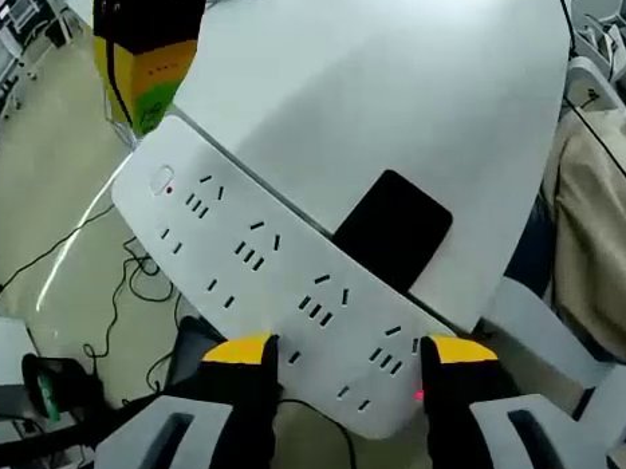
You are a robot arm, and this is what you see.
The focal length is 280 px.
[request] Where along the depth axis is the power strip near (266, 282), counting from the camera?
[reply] 13.4 cm or so.
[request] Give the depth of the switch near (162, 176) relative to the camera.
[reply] 15.0 cm, roughly.
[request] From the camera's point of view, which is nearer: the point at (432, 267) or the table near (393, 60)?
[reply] The point at (432, 267) is closer.
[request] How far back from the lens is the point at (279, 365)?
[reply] Looks like 12.6 cm.
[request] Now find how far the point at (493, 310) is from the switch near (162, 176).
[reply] About 29.3 cm, straight-line.
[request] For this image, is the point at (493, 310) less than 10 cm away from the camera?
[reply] No
